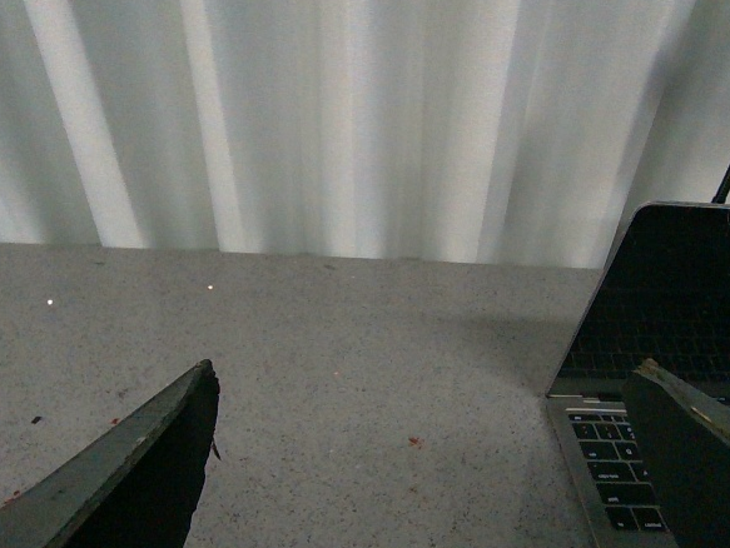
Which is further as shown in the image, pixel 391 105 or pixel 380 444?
pixel 391 105

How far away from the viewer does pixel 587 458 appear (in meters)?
0.38

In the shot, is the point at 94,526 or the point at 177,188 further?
the point at 177,188

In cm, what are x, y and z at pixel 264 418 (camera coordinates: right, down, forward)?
(-8.2, 11.8, 40.9)

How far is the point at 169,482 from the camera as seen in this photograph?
8.0 cm

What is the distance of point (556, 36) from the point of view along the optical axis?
51.4cm

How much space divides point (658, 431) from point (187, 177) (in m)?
0.61

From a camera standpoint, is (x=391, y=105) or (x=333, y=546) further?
(x=391, y=105)

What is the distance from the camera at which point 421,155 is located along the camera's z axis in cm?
58.4

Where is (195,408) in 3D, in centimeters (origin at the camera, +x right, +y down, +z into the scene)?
(-2.9, 2.3, 8.6)

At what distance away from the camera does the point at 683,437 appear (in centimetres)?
8.2

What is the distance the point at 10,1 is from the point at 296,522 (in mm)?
574

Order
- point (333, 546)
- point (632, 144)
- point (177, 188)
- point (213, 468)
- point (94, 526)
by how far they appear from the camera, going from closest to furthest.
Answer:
point (94, 526) → point (333, 546) → point (213, 468) → point (632, 144) → point (177, 188)

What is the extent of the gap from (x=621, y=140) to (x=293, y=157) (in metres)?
0.37

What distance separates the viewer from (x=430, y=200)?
0.61 m

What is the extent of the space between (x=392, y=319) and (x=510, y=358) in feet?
0.41

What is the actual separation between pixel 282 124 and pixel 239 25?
0.11m

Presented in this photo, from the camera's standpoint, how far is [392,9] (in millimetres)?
492

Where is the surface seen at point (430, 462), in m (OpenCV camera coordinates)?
(0.050, 0.143, 0.378)

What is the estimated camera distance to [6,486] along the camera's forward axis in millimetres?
351

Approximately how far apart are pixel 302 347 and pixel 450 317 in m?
0.16

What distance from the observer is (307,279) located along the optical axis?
0.59 m

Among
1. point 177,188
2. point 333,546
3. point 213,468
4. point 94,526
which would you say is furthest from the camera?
point 177,188
